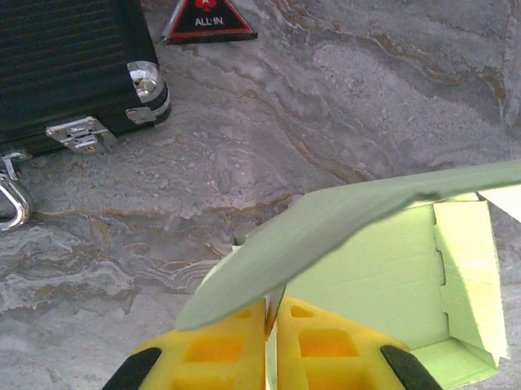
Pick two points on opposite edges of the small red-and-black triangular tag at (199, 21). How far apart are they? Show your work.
Real span ≈ 5.7 cm
Edge pixels: (168, 21), (247, 21)
Span in the image = 247 - 168 = 79 px
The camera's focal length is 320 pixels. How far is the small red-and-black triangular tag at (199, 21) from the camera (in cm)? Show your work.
Distance = focal length * real span / span in the image = 320 * 5.7 / 79 = 23.1 cm
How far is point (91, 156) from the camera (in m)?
0.21
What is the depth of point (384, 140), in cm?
24.5
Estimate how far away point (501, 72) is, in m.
0.27
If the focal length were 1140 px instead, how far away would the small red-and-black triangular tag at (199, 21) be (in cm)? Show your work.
Distance = focal length * real span / span in the image = 1140 * 5.7 / 79 = 82.3 cm
